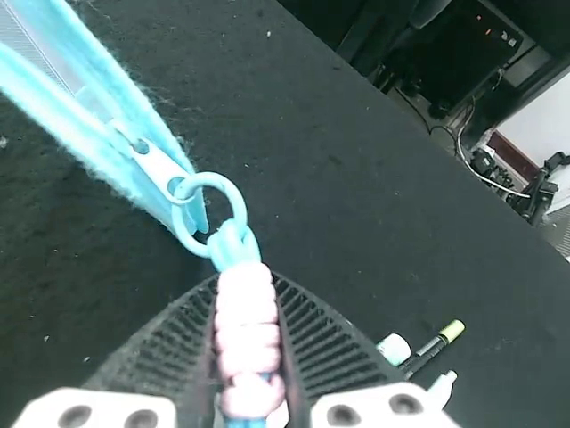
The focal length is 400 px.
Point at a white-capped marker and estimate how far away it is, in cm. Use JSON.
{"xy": [392, 349], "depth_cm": 31.0}
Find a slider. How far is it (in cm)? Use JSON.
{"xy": [156, 164], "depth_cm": 16.0}
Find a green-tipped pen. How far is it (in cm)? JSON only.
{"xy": [436, 342], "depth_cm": 33.5}
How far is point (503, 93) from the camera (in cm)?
136.7
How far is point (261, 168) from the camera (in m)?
0.354
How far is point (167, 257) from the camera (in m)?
0.296
